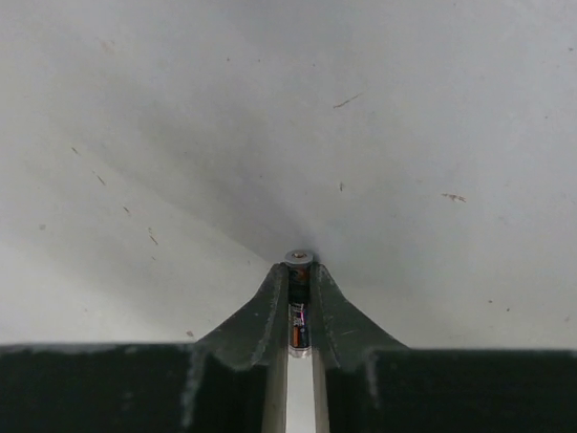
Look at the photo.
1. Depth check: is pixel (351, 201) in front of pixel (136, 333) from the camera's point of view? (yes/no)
Yes.
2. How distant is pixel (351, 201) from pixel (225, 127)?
4.6 cm.
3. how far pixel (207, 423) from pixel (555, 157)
10.0 cm.
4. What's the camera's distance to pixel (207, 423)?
4.6 cm.
